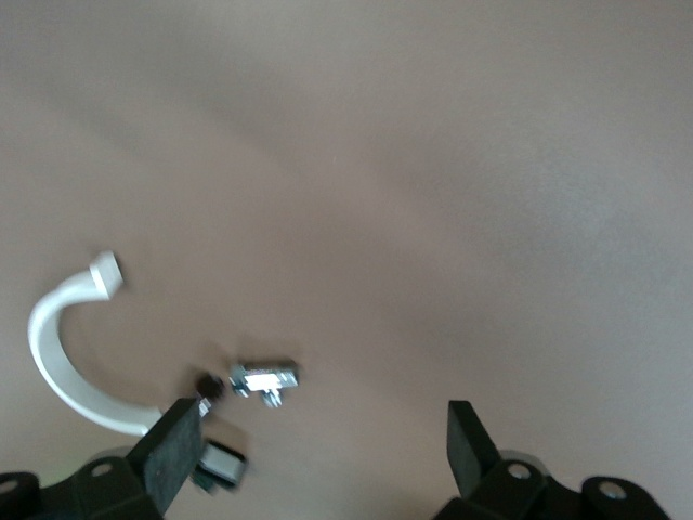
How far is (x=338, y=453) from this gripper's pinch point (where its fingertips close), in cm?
29.9

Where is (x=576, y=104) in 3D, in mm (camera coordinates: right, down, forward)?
(149, -105, 274)

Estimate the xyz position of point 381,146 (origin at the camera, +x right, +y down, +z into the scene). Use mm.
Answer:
(22, -83, 294)

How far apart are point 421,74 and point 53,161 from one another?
27.7 centimetres

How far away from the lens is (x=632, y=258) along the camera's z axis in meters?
0.318

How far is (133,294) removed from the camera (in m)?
0.362

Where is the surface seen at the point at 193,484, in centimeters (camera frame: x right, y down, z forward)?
(-17.7, 24.9, 47.1)

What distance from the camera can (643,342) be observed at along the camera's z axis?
0.351 metres

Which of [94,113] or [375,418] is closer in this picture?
[94,113]

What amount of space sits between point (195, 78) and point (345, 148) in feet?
0.366

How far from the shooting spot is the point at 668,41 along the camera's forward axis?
0.255m

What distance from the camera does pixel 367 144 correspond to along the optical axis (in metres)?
0.294

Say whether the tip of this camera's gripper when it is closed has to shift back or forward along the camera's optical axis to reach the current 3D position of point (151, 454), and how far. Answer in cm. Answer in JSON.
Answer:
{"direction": "back", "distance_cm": 4.8}

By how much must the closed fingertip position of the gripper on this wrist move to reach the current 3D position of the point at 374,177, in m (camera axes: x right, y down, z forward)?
(0.028, -0.125, 0.139)

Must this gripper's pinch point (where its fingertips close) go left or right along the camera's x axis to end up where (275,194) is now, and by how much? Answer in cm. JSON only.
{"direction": "left", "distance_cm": 4.5}

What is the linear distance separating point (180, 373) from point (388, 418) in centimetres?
20.4

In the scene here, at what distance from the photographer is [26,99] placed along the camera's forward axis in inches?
11.59

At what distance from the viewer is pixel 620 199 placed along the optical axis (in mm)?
300

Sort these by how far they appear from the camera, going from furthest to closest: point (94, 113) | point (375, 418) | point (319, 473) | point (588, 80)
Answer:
point (319, 473), point (375, 418), point (94, 113), point (588, 80)

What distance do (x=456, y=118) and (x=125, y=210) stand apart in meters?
0.259

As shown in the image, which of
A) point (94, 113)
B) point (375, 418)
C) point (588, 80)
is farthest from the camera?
point (375, 418)

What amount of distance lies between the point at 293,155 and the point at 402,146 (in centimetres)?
7.7

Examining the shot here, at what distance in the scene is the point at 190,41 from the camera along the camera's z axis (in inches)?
10.70

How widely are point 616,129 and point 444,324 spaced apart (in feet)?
0.618

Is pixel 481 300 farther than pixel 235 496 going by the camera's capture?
No

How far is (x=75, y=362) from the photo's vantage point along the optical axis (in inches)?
15.80

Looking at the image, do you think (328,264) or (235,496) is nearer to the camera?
(328,264)
